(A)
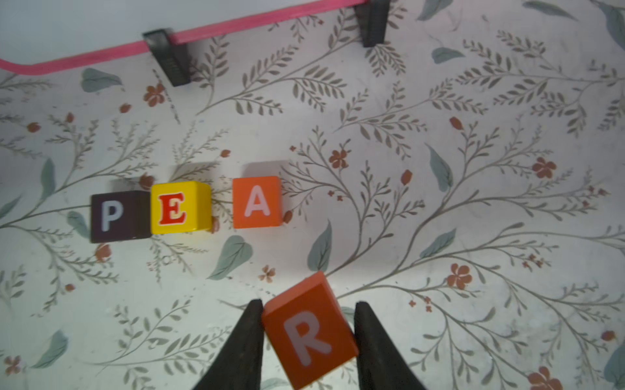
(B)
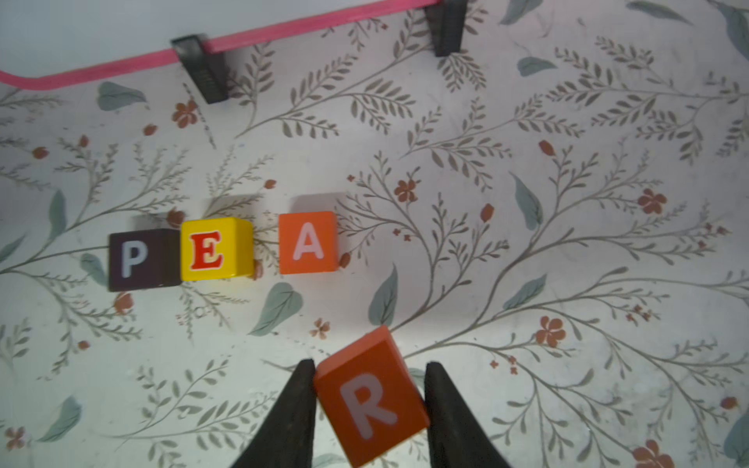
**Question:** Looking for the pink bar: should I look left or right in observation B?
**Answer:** left

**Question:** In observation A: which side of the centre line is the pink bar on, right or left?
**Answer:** left

